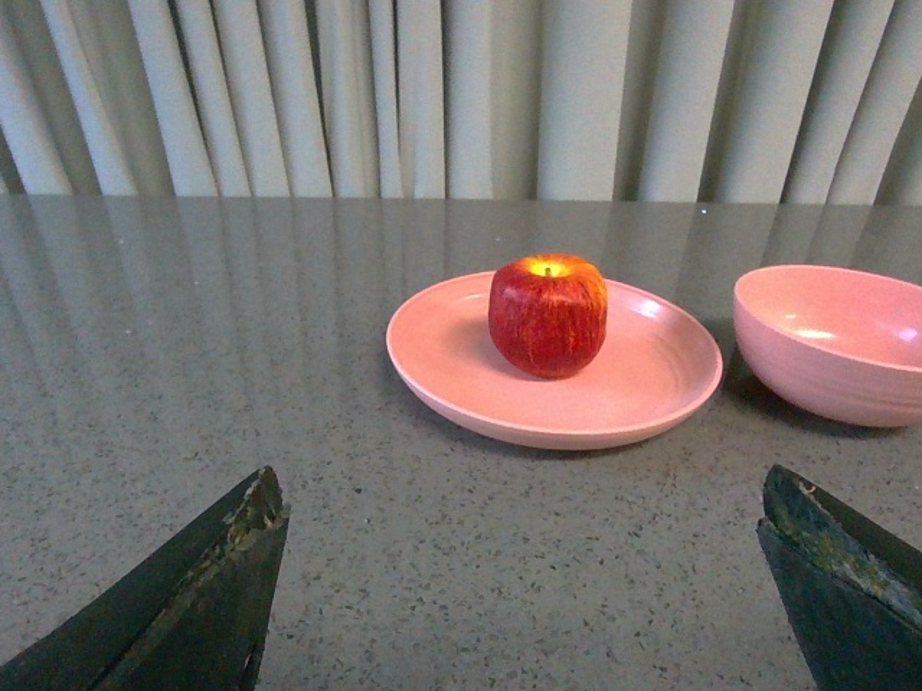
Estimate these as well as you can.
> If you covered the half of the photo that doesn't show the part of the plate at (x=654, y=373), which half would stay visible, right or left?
right
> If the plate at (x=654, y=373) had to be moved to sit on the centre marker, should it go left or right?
left
